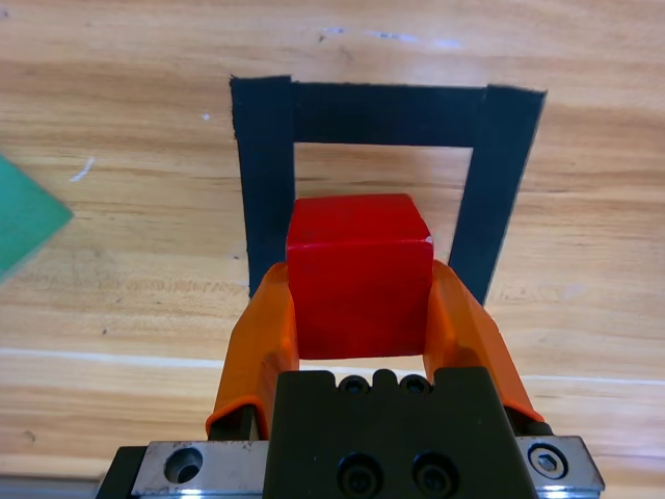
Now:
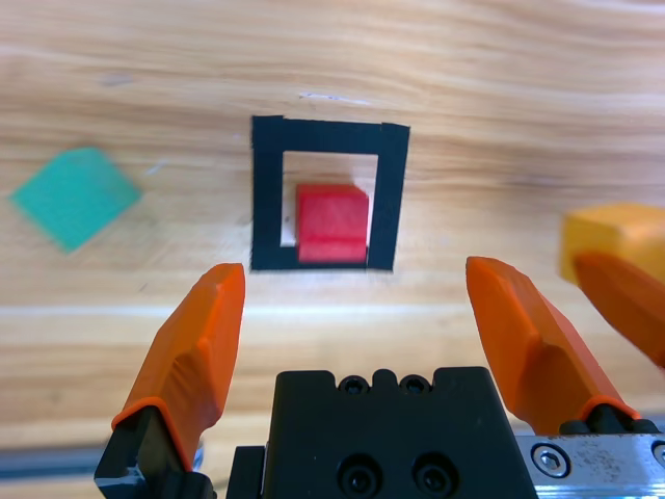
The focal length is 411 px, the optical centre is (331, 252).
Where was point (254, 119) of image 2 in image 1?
[234, 83]
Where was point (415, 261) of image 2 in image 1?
[517, 315]
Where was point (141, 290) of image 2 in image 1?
[102, 335]
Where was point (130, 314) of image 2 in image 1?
[95, 361]
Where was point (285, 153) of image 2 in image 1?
[297, 145]
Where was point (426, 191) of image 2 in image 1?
[558, 212]
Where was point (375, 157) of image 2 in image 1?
[467, 152]
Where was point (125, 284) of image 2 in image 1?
[79, 327]
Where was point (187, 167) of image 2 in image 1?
[132, 171]
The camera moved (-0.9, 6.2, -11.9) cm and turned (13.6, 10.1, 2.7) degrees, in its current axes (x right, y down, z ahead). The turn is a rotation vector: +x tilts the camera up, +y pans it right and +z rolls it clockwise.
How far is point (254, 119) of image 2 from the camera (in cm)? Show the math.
Match in image 1: (234, 83)
Lens distortion: small
Without the rotation = (234, 83) rotated by (-13.6, -10.1, -2.7) degrees = (157, 189)
Shift in x = 157 - 254 = -97 px
Pixels from centre = 157 - 331 = -174 px
Depth = (focal length · move right - pixels from centre · move ahead) / shift = (411 · (-0.9) - (-174) · (-11.9)) / (-97) = (-369.9 - 2070.6) / (-97) = -2440.5 / (-97) = 25.2 cm
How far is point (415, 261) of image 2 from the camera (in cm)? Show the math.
Match in image 1: (517, 315)
Lens distortion: small
Without the rotation = (517, 315) rotated by (-13.6, -10.1, -2.7) degrees = (449, 406)
Shift in y = 406 - 261 = 145 px
Pixels from centre = 406 - 252 = 154 px
Depth = (focal length · move down - pixels from centre · move ahead) / shift = (411 · 6.2 - 154 · (-11.9)) / 145 = (2548.2 - (-1832.6)) / 145 = 4380.8 / 145 = 30.2 cm
